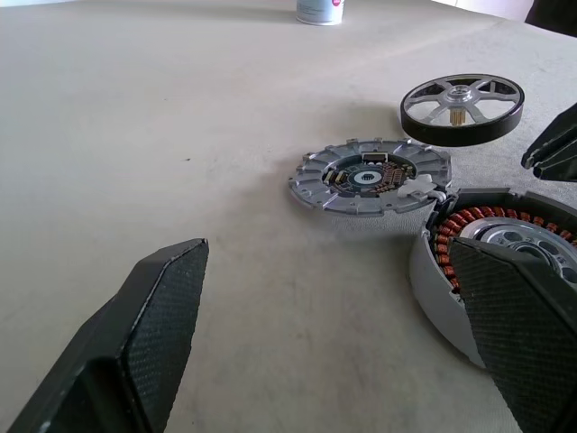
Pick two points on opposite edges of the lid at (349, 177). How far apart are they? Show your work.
Physical span ≈ 8.3 cm
Endpoints: (291, 177), (450, 177)
Span in pixels = 450 - 291 = 159 px
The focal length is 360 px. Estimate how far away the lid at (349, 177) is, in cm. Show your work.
Depth = focal length × physical span / span in pixels = 360 × 8.3 / 159 = 18.8 cm
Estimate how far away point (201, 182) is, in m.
0.216
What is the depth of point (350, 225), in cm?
18.4
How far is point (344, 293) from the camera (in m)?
0.152
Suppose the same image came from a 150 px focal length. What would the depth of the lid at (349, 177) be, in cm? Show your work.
Depth = focal length × physical span / span in pixels = 150 × 8.3 / 159 = 7.8 cm
